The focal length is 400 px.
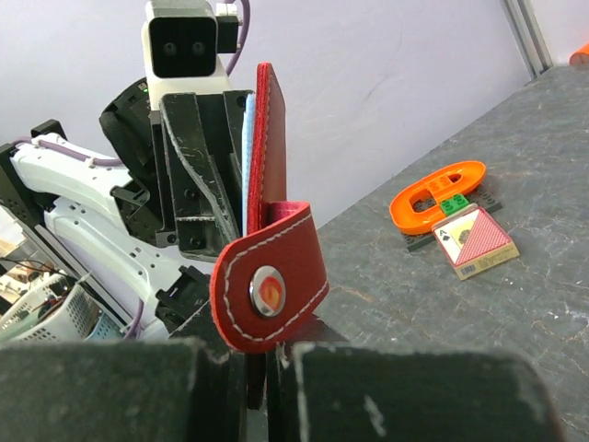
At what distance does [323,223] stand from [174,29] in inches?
25.90

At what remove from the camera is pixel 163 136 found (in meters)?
0.24

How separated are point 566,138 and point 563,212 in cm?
16.8

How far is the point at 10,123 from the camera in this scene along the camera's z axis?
0.69 meters

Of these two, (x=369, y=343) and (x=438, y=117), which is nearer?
(x=369, y=343)

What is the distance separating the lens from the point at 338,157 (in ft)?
2.73

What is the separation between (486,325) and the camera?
393mm

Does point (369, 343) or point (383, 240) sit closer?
point (369, 343)

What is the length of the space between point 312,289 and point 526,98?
78.8 centimetres

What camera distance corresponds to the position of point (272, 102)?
0.389 ft

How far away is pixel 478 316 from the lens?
0.41 m

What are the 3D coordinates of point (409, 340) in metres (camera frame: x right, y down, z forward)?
(0.120, 0.126, 0.430)

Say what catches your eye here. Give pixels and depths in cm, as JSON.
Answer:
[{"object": "red snap strap", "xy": [271, 281], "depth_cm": 8.7}]

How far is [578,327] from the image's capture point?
0.34 metres

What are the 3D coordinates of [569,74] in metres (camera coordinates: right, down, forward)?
(0.470, -0.252, 0.718)

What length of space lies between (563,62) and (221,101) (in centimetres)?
82.2

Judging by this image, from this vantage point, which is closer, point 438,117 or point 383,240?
point 383,240

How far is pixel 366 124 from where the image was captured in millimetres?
822
